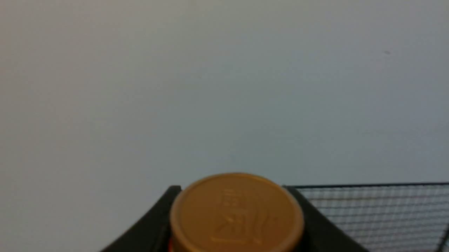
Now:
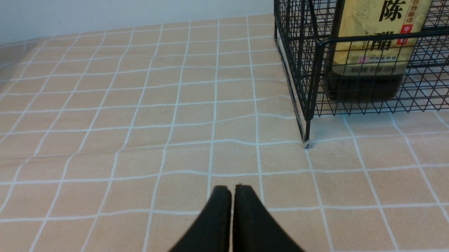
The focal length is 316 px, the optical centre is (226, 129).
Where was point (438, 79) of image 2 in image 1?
out of view
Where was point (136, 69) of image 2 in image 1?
out of view
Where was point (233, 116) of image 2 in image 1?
out of view
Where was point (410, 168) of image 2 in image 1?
out of view
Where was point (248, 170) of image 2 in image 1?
out of view
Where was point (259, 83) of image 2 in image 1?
out of view
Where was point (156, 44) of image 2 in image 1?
out of view
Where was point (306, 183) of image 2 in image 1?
out of view
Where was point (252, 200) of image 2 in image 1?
on the gripper
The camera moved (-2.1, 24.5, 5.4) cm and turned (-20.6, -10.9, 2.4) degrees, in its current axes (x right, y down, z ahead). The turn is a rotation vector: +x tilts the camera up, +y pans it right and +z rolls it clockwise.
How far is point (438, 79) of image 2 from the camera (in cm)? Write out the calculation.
Match in image 1: out of view, so can't triangulate
Depth by eye ≈ 37.1 cm
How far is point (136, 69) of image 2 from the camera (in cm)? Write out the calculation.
Match in image 1: out of view, so can't triangulate
Depth by eye ≈ 45.4 cm
